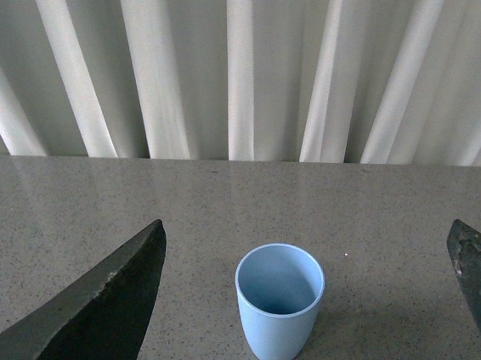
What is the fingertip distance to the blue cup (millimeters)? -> approximately 272 mm
